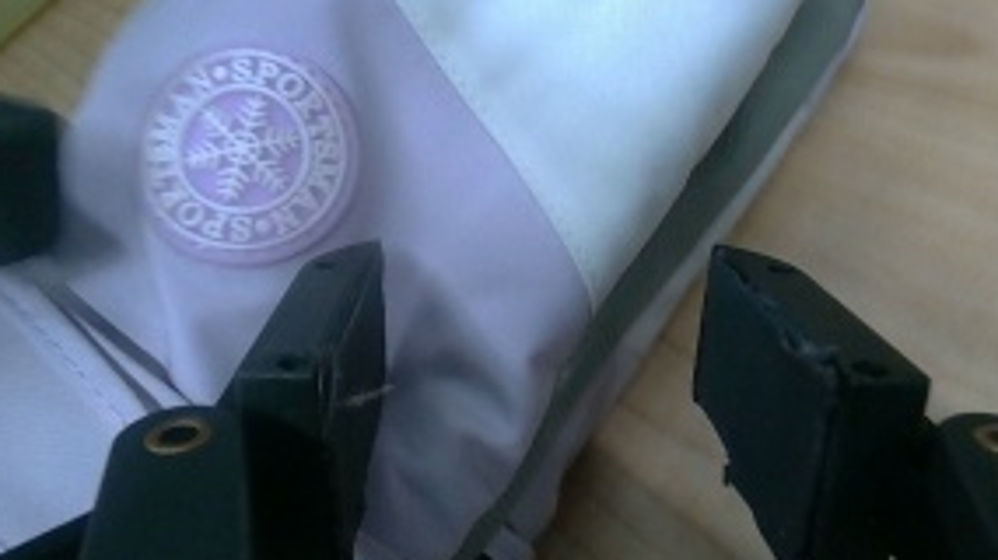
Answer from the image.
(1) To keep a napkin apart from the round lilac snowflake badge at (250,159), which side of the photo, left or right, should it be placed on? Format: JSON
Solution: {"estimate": "right"}
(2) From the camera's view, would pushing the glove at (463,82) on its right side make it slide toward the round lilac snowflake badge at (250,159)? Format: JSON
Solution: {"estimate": "yes"}
